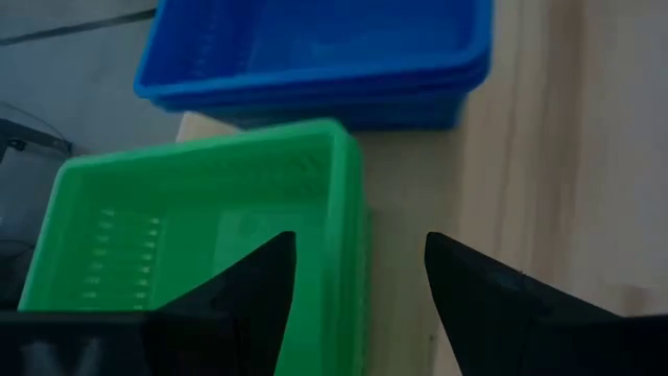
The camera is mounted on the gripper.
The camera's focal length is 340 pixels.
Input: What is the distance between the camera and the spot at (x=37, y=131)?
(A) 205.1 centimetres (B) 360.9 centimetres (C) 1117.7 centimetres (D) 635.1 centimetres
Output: A
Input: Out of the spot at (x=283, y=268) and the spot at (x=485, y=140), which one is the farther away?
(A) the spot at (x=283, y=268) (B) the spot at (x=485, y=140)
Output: B
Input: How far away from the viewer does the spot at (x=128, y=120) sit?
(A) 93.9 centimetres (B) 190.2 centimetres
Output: B
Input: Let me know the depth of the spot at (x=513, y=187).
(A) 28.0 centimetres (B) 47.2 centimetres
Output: A
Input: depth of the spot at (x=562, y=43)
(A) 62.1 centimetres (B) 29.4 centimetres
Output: B
